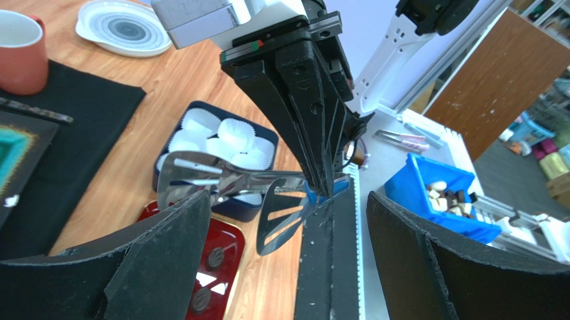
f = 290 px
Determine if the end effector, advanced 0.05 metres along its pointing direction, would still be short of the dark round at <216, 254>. Yes.
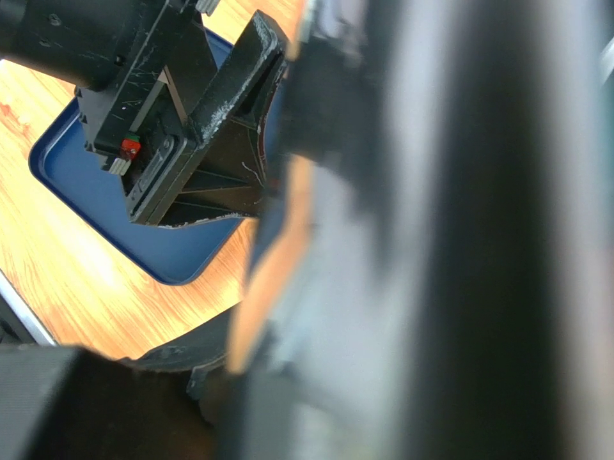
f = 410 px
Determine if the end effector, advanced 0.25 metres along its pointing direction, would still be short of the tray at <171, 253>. No.
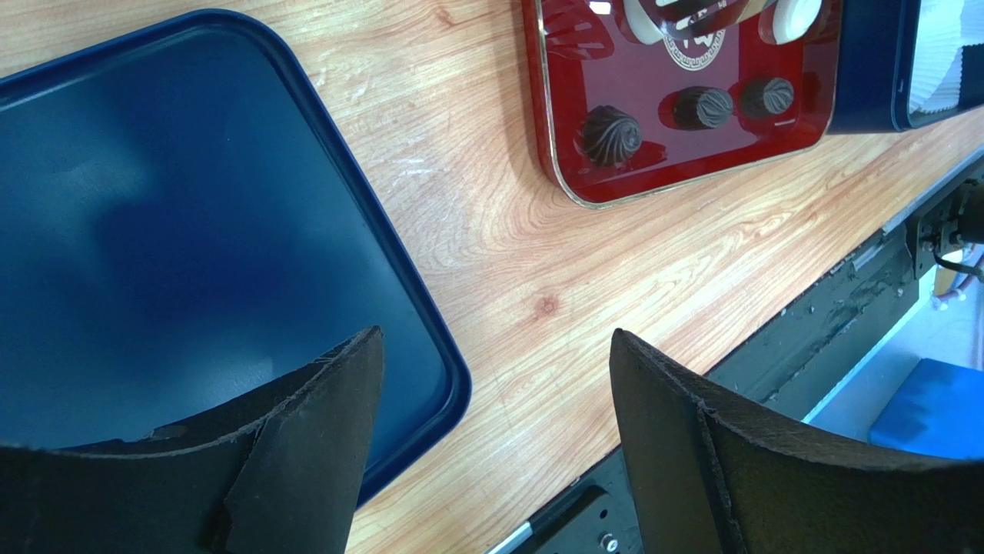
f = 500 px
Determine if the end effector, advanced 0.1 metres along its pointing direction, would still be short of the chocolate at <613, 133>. Yes.
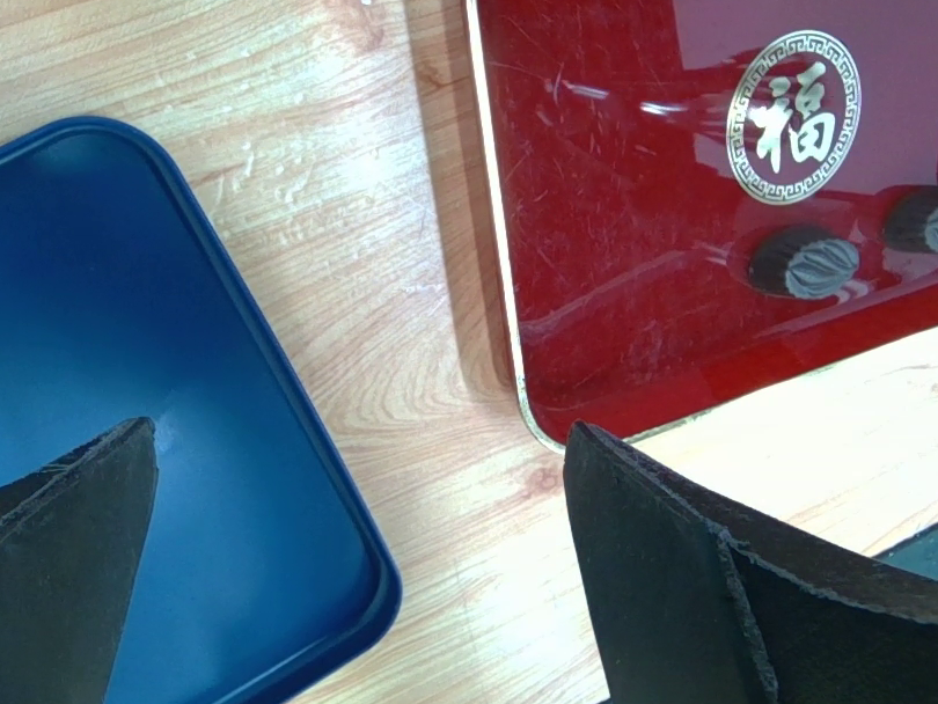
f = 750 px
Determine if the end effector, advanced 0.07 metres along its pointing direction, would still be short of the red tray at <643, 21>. Yes.
